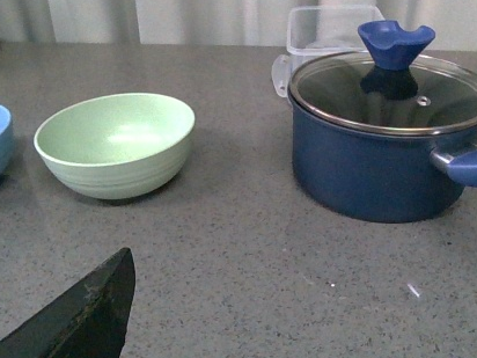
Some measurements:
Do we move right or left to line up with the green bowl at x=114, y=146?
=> left
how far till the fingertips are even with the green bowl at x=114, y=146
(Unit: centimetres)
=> 32
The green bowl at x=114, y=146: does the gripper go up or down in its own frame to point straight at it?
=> down
